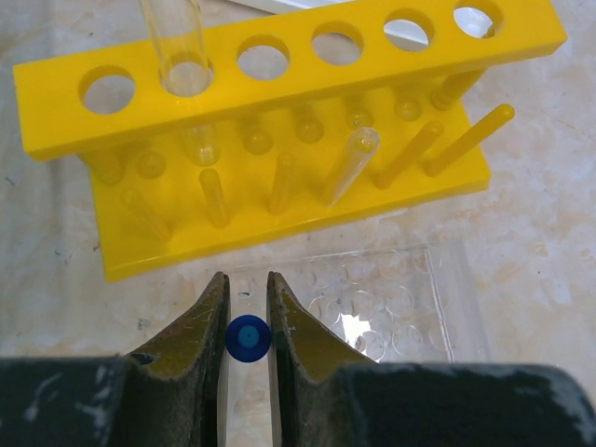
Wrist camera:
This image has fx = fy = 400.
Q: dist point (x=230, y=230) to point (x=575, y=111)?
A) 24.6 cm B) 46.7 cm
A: A)
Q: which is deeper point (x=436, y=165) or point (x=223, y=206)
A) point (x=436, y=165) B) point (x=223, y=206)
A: A)
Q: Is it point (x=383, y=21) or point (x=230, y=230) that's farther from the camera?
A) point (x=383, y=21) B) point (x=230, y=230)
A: B)
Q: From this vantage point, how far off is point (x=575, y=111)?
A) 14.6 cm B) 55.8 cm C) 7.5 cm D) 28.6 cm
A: D)
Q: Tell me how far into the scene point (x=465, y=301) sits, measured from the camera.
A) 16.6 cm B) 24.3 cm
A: B)
